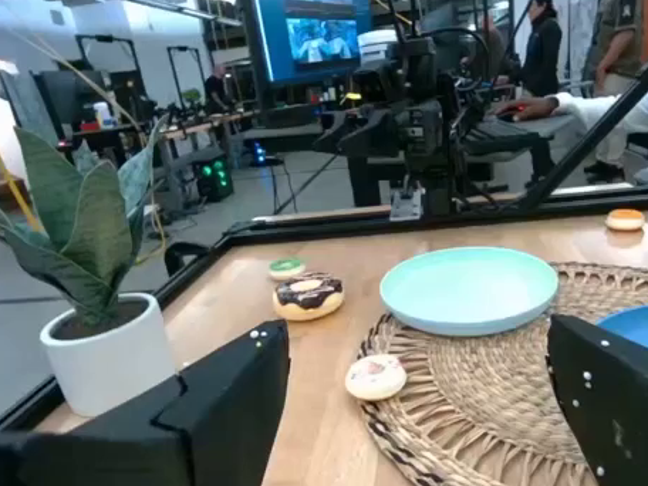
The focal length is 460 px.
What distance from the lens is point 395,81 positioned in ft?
1.875

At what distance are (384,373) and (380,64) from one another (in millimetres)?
391

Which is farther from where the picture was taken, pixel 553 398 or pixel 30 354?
pixel 30 354

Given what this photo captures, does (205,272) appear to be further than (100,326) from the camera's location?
Yes

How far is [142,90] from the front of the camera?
4.210 m

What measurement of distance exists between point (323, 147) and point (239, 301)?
219mm

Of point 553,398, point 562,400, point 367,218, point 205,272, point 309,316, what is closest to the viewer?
point 562,400

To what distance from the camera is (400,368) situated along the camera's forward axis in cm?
36.2

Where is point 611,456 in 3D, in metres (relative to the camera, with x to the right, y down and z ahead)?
(0.051, 0.038, 0.076)

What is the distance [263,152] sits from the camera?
123.5cm

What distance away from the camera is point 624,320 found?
1.114 feet

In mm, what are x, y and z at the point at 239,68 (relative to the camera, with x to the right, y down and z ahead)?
(-852, -1782, 4827)

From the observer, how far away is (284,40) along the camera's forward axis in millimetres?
1260

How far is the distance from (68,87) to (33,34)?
933 millimetres

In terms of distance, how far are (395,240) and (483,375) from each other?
1.196 ft

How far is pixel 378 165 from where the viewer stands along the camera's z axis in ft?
3.450

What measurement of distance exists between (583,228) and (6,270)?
4.306m

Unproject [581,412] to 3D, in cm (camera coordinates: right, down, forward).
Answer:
(5.0, 3.3, 8.4)

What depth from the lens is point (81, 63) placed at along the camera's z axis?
14.543ft

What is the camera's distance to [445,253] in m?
0.560

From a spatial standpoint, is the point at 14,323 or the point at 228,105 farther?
the point at 228,105

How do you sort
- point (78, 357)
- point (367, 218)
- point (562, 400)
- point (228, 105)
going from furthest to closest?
point (228, 105) > point (367, 218) > point (78, 357) > point (562, 400)

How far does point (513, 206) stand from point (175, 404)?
27.74 inches
